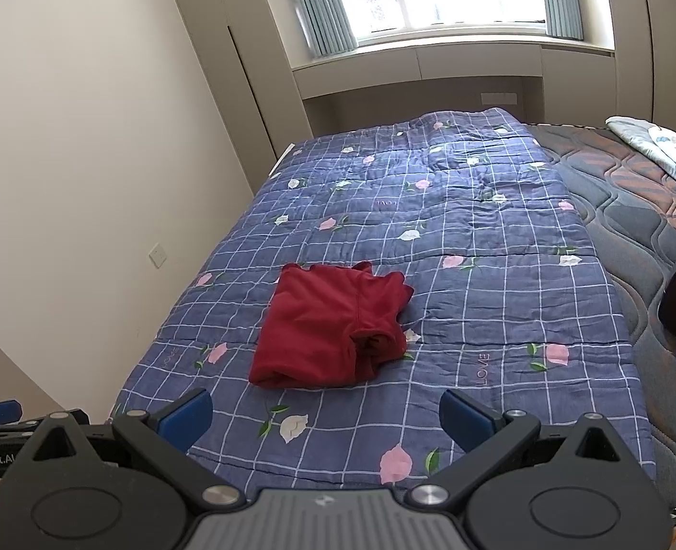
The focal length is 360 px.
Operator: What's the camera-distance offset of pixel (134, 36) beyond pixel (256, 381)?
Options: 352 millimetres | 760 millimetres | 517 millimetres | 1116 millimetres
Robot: 760 millimetres
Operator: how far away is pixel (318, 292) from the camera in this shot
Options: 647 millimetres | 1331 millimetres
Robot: 647 millimetres
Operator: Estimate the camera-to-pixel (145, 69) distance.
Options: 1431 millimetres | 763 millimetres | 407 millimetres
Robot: 1431 millimetres
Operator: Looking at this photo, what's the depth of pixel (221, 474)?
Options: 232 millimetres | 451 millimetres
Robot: 451 millimetres
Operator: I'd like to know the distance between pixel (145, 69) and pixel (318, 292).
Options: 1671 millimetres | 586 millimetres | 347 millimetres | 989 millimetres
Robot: 1671 millimetres
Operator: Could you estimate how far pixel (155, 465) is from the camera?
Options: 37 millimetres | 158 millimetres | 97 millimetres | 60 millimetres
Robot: 60 millimetres
